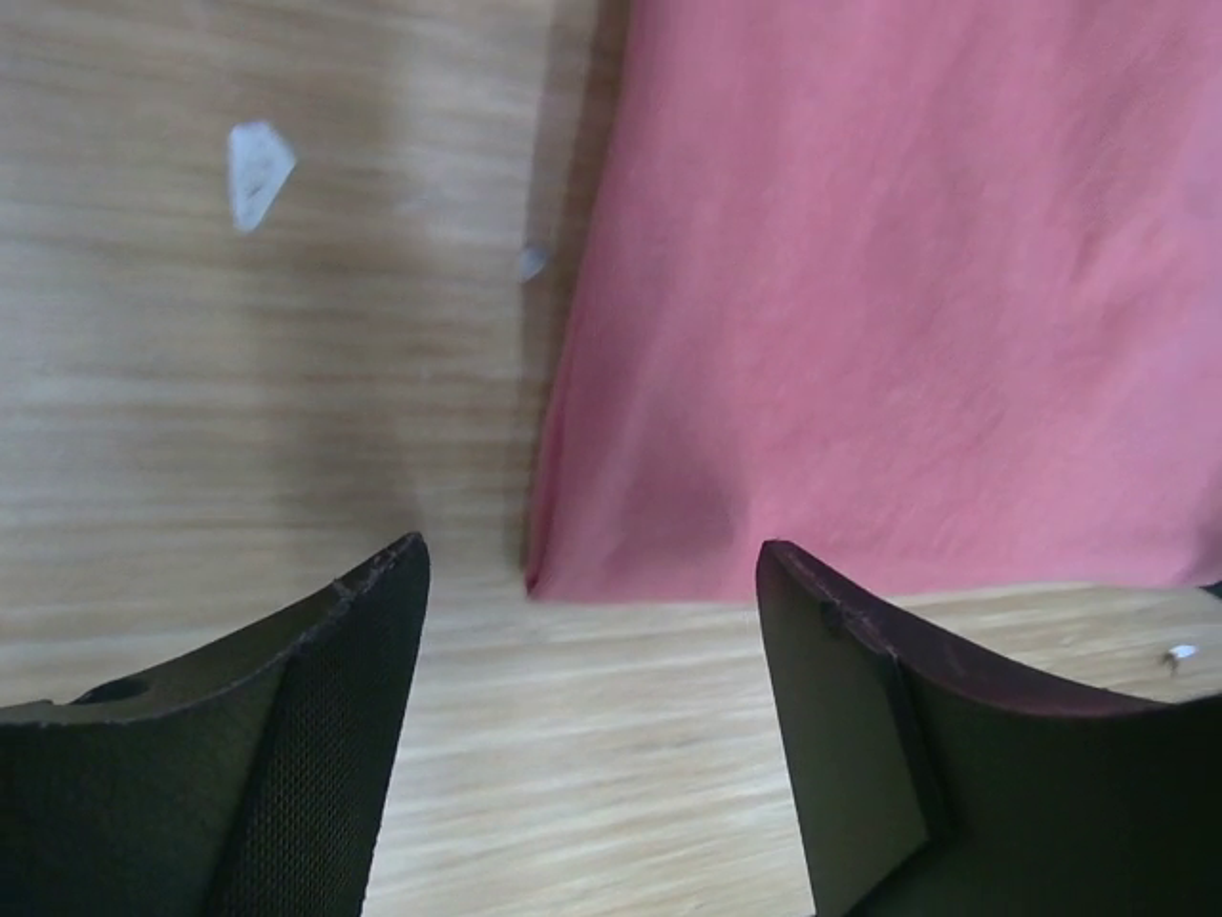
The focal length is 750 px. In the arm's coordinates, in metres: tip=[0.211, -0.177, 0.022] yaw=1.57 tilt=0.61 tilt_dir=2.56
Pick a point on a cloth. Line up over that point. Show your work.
Cloth: pixel (898, 319)
Going straight down, the gripper lands at: (585, 540)
Gap right in the picture ≈ 0.073 m
Gap up in the picture ≈ 0.041 m
Picture right, in the arm's axes = (cos(yaw), sin(yaw)) = (cos(1.57), sin(1.57)) = (0.001, 1.000)
Picture up, in the arm's axes = (-sin(yaw), cos(yaw)) = (-1.000, 0.001)
Move = gap right × picture right + gap up × picture up = 0.073 × (0.001, 1.000) + 0.041 × (-1.000, 0.001) = (-0.041, 0.073) m
New position = tip + move = (0.211, -0.177) + (-0.041, 0.073) = (0.170, -0.104) m
Distance to move = √((-0.041)² + 0.073²) = 0.084 m
Lined up to begin with (within 0.02 m)? 0.084 ≥ 0.02, so no
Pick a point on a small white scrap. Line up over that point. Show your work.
Small white scrap: pixel (260, 157)
Going straight down, the gripper lands at: (585, 540)
Gap right in the picture ≈ -0.050 m
Gap up in the picture ≈ 0.073 m
Picture right, in the arm's axes = (cos(yaw), sin(yaw)) = (cos(1.57), sin(1.57)) = (0.001, 1.000)
Picture up, in the arm's axes = (-sin(yaw), cos(yaw)) = (-1.000, 0.001)
Move = gap right × picture right + gap up × picture up = -0.050 × (0.001, 1.000) + 0.073 × (-1.000, 0.001) = (-0.073, -0.050) m
New position = tip + move = (0.211, -0.177) + (-0.073, -0.050) = (0.138, -0.227) m
Distance to move = √((-0.073)² + (-0.050)²) = 0.088 m
Lined up to begin with (within 0.02 m)? 0.088 ≥ 0.02, so no
